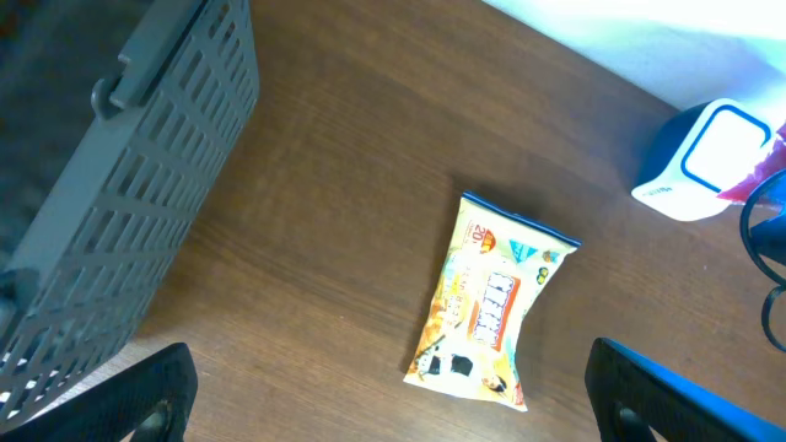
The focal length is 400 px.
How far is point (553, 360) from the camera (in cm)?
47.5
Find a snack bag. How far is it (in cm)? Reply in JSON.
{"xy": [509, 252], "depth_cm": 43.3}
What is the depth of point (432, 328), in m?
0.442
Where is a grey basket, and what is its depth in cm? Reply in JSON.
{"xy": [93, 237], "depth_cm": 22.9}
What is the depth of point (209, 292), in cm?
43.2
